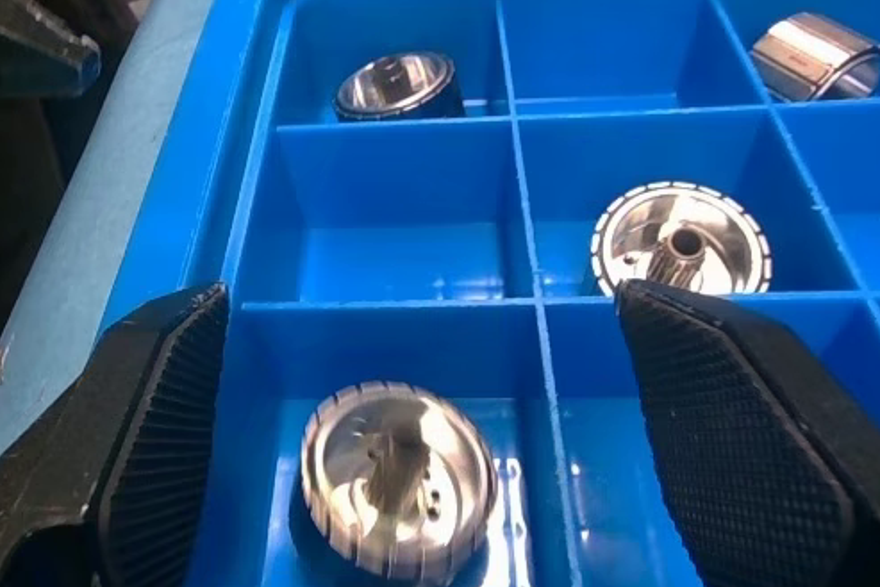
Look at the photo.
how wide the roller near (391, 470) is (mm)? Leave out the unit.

36

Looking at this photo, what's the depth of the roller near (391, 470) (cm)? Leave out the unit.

12.8

